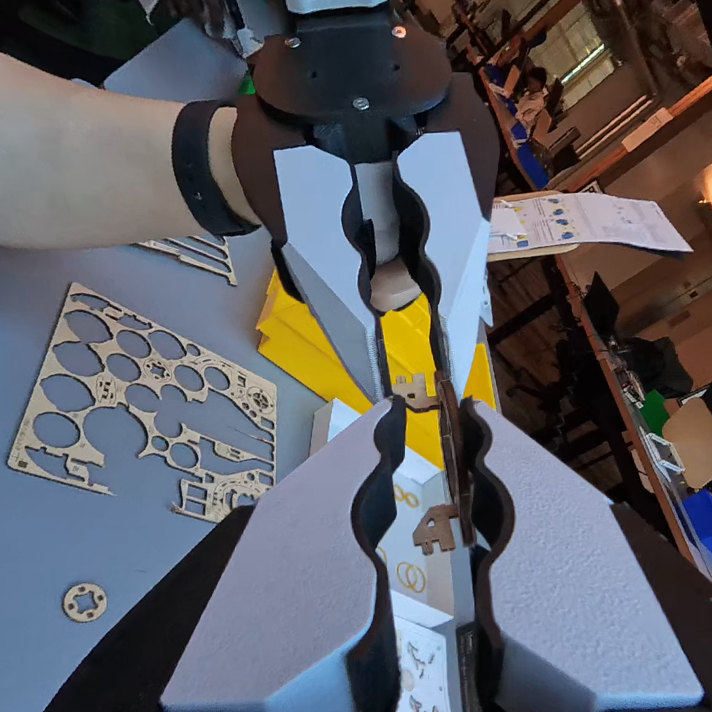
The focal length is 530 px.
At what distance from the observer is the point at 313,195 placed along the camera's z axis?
192 millimetres

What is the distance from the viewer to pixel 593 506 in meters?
0.084

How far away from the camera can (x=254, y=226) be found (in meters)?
0.351

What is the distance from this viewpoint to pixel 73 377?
1.311ft

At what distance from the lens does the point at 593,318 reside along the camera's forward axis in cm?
256.2

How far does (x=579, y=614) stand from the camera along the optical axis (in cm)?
6.4

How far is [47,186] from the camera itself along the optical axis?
13.60 inches

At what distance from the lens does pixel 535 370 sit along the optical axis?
12.334 ft
